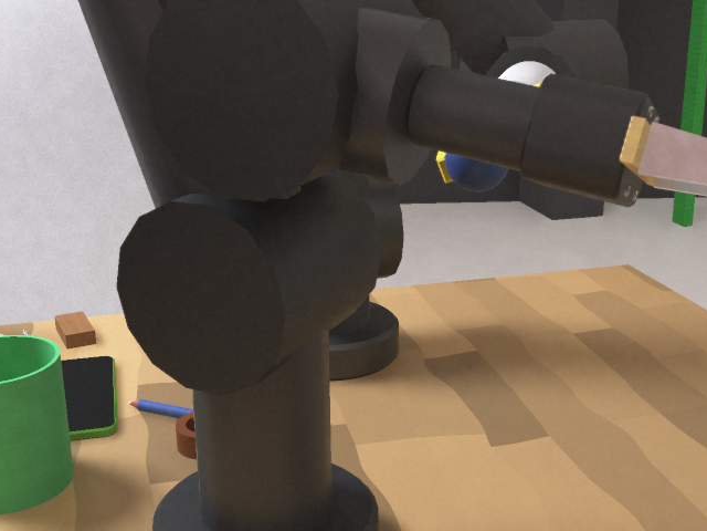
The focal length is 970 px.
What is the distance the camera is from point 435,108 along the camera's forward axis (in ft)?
1.51

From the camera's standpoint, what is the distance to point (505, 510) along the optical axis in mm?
671

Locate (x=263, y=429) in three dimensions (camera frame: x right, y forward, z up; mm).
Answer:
(-51, 551, -94)

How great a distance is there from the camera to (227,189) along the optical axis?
0.48 m

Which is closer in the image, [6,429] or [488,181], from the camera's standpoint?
[488,181]

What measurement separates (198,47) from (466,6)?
15.24 inches

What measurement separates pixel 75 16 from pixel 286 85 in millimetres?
1951

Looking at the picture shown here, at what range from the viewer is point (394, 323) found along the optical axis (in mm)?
913

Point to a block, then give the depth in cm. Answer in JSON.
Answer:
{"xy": [75, 330], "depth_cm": 95.8}

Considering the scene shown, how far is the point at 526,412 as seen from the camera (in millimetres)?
812

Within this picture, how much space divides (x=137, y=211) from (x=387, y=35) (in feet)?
6.65

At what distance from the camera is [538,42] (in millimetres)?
805

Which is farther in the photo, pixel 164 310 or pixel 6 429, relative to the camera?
pixel 6 429

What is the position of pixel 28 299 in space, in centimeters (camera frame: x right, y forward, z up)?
(-81.2, 240.0, -8.4)

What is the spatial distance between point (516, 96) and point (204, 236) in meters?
0.17

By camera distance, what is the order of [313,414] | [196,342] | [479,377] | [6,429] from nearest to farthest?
[196,342], [313,414], [6,429], [479,377]

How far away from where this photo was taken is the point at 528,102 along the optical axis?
447 mm

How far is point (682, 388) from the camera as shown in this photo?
2.795ft
